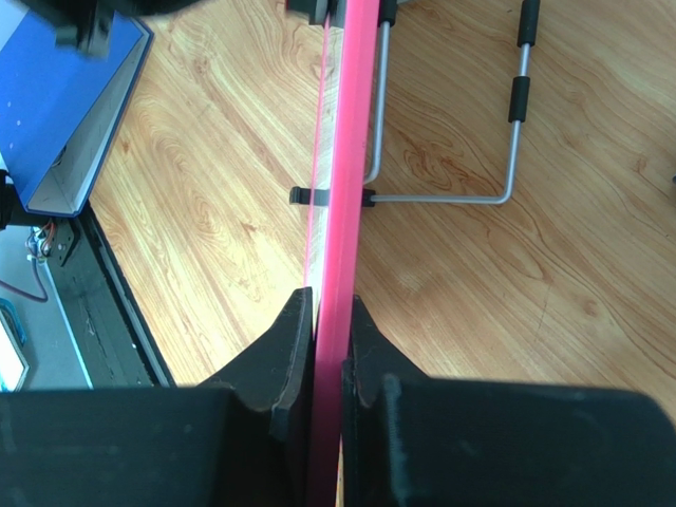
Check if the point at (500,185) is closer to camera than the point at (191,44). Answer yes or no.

yes

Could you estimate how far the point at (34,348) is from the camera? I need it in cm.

Around 73.5 centimeters.

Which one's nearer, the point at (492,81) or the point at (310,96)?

Looks like the point at (492,81).

